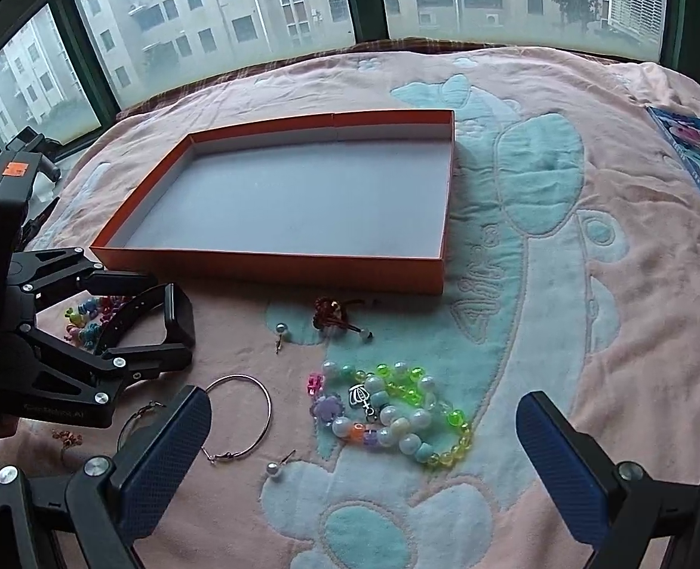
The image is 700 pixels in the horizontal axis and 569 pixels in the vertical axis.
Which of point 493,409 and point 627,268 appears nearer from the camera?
point 493,409

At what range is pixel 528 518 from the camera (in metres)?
0.119

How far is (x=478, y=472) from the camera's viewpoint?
0.460 ft

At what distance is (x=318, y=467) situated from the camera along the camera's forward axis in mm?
157

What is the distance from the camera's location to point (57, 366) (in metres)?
0.145

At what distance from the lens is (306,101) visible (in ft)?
1.460

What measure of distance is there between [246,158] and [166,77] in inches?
18.93

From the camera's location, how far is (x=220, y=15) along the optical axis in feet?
1.697

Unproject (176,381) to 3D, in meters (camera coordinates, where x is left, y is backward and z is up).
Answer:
(0.106, -0.201, -0.059)

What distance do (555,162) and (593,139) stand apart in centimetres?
7.5

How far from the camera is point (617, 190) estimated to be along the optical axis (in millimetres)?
234

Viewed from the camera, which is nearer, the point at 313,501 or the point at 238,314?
the point at 313,501

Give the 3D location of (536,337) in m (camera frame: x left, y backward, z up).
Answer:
(-0.099, -0.177, -0.029)

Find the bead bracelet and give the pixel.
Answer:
[390, 415]

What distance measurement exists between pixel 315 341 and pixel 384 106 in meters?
0.311

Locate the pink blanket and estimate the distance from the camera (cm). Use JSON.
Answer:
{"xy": [629, 345], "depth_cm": 15.7}

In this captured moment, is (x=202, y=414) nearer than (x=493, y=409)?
Yes

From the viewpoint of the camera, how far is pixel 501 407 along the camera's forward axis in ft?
0.518

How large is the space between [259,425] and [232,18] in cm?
68.3
